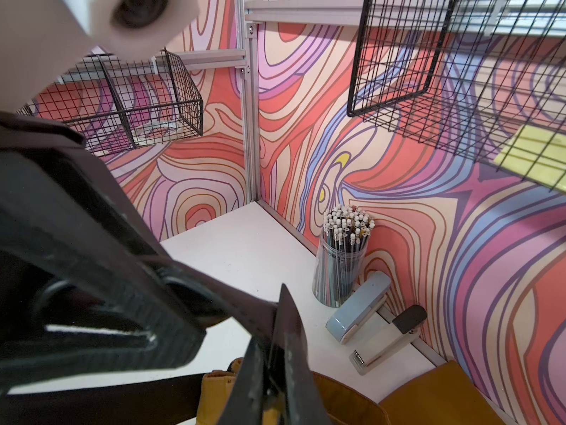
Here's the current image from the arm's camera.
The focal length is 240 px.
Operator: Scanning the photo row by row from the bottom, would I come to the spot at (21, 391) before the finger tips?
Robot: yes
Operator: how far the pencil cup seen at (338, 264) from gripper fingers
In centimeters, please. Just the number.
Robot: 34.9
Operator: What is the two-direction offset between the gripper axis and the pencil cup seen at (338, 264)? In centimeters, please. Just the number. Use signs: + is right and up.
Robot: (10.4, -18.1)
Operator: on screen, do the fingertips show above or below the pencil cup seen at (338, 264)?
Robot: below
